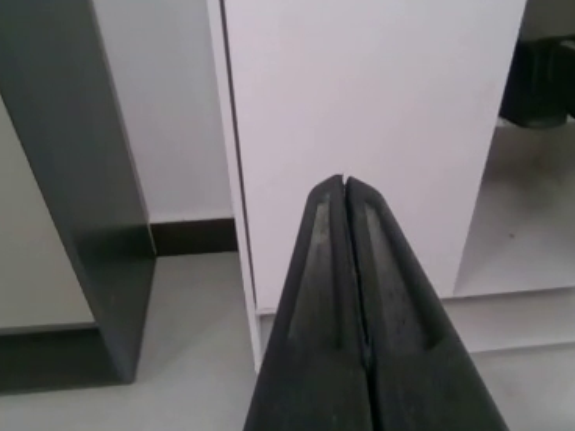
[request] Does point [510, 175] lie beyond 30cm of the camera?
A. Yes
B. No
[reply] A
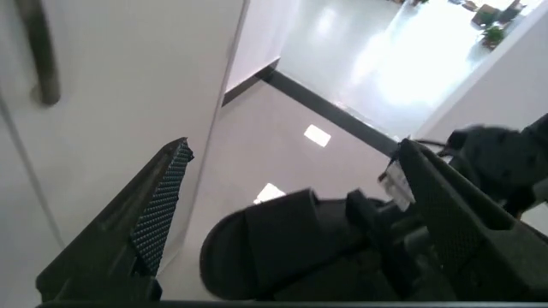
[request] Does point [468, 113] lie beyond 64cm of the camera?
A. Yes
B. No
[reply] A
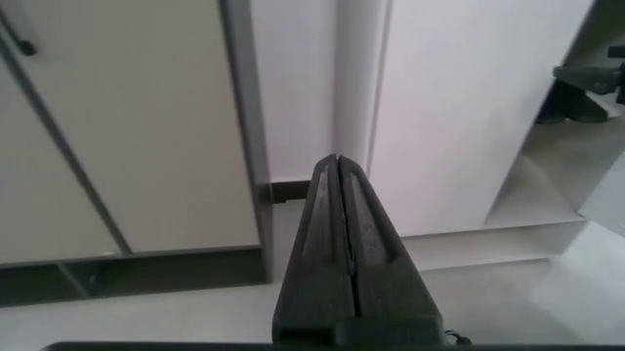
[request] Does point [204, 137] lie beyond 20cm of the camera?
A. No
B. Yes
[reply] B
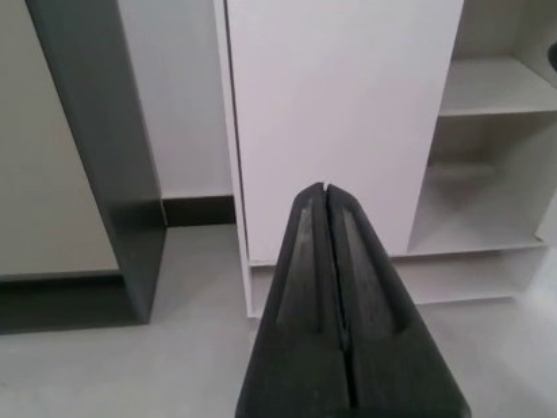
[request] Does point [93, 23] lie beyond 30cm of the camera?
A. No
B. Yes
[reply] B
